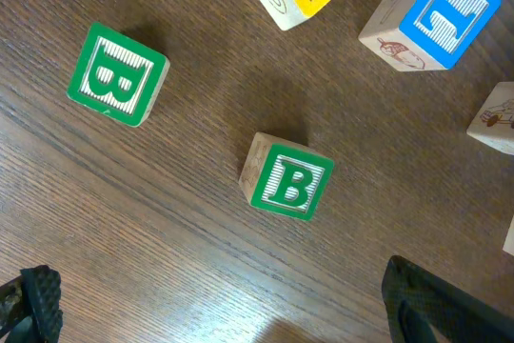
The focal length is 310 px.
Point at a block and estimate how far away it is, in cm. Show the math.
Location: (121, 68)
Opposite edges: (79, 58), (157, 94)
Size in pixels = √((157 - 79)² + (94 - 58)²) = 86 px
Actual size ≈ 3.1 cm
Depth = focal length · actual size / size in pixels = 310 · 3.1 / 86 = 11.2 cm
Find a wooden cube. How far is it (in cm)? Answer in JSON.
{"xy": [290, 15], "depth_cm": 12.9}
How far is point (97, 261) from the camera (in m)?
0.17
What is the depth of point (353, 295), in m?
0.19
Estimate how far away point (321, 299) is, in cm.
19.1
